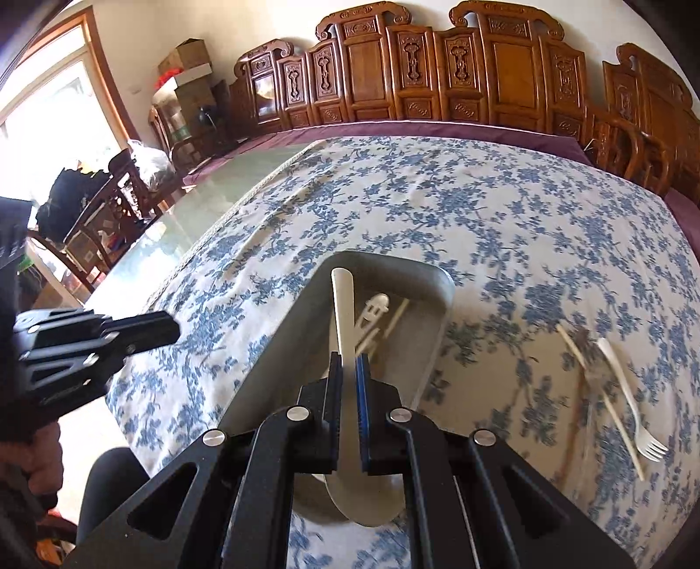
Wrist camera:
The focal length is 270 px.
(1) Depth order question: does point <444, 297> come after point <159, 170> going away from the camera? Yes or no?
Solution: no
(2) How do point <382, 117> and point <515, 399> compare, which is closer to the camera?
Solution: point <515, 399>
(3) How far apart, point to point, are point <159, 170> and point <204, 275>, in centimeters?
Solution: 165.5 cm
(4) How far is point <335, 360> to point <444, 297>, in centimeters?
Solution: 14.6 cm
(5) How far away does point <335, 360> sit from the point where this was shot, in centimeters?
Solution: 11.5 cm
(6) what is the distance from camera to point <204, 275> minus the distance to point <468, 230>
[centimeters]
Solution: 6.4 cm
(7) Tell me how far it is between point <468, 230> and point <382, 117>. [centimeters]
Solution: 114.5 cm
